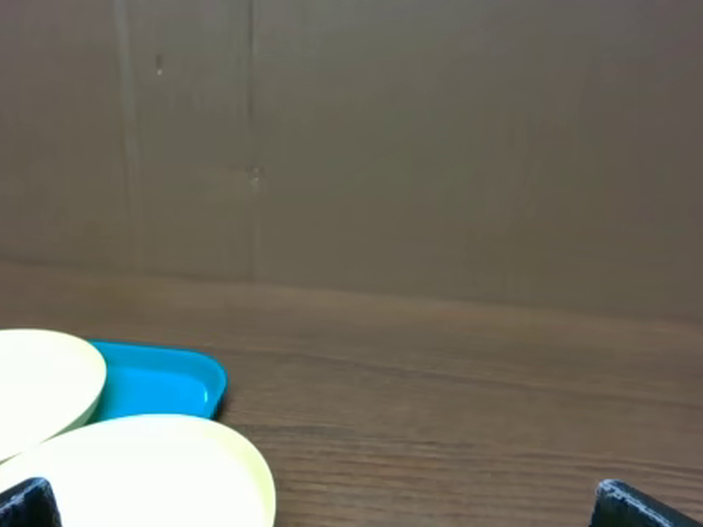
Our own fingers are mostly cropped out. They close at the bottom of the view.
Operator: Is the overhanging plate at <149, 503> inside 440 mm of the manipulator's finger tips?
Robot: Yes
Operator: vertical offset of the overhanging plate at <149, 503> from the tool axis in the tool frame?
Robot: Down 172 mm
